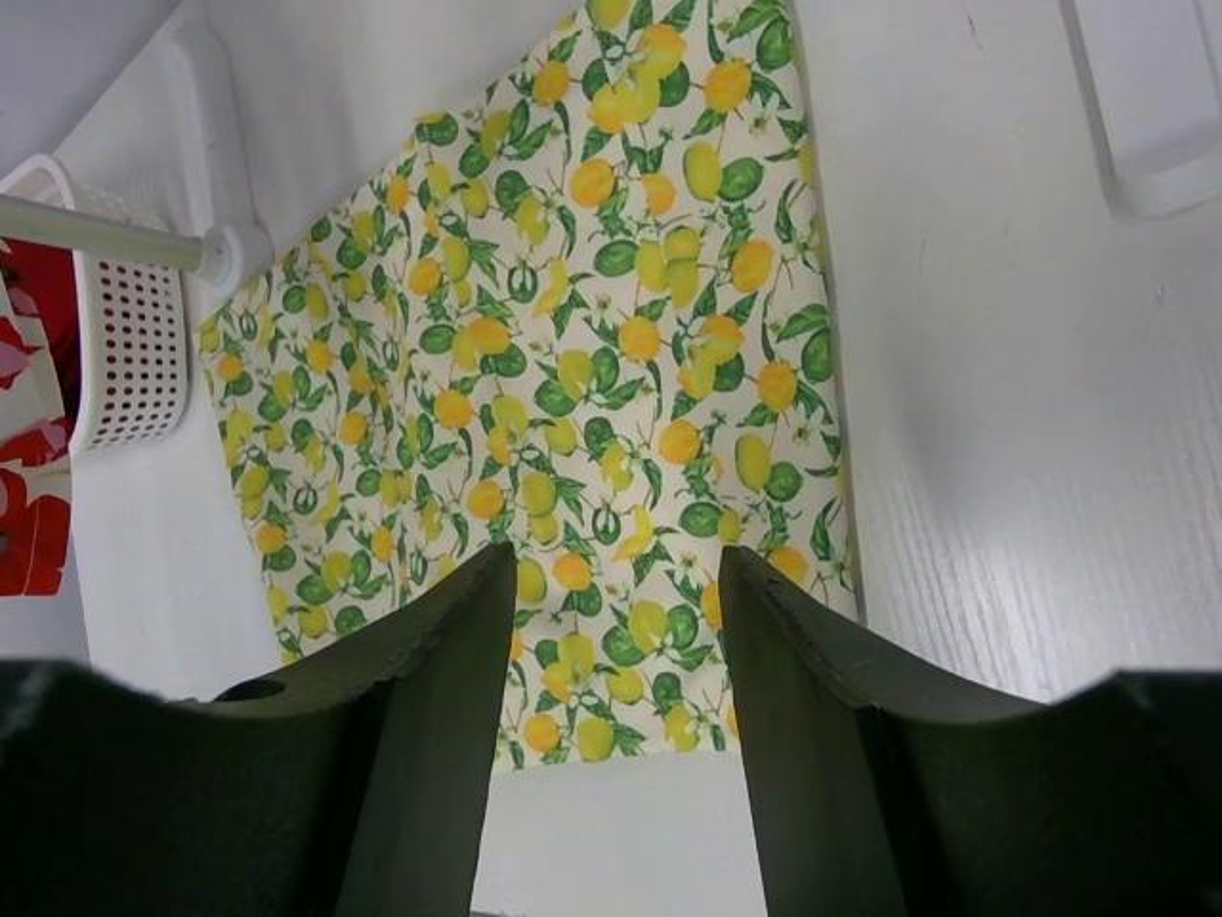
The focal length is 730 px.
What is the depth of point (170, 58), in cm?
59.3
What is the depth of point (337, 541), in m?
0.480
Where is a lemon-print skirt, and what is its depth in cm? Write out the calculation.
Pixel: (548, 342)
Opposite edges: (492, 87), (554, 760)
Span in the image = √((554 − 492)² + (760 − 87)²) = 676 px
Physical span ≈ 36.0 cm
Distance = focal length × physical span ÷ span in the image = 730 × 36.0 ÷ 676 = 38.9 cm
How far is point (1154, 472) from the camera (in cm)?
24.8
